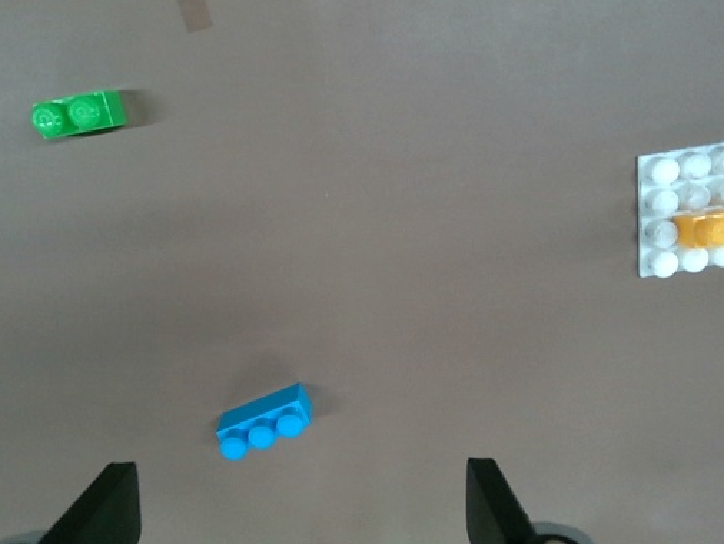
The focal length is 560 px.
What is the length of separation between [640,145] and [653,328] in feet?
0.659

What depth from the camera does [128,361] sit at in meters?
0.576

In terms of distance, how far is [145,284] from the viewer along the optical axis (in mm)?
552

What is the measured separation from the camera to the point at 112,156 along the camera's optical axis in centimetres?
51.3

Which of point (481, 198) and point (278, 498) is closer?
point (481, 198)

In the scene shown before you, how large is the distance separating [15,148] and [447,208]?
41.7cm

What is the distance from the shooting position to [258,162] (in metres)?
0.525

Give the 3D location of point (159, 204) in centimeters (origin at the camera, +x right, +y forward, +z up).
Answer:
(-19.7, 52.9, 6.6)

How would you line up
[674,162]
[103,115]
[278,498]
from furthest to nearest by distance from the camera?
[278,498] > [674,162] > [103,115]

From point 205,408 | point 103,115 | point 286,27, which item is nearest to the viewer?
point 103,115

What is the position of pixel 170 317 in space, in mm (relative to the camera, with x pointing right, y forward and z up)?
(-197, 565, -46)

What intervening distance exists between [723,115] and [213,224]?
511 mm

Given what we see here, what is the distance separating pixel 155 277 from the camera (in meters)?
0.551

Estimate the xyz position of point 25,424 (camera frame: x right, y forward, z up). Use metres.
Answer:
(-0.367, 0.589, -0.166)

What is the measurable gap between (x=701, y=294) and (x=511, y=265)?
0.706 feet

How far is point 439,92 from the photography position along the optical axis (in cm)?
52.0

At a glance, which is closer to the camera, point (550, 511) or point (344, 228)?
point (344, 228)

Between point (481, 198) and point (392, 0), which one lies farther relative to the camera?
point (481, 198)

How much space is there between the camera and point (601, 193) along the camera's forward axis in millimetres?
563

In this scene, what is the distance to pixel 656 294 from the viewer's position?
1.974 ft

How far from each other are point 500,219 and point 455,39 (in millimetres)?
178

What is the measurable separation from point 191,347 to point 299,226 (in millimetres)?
173

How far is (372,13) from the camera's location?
1.621 ft
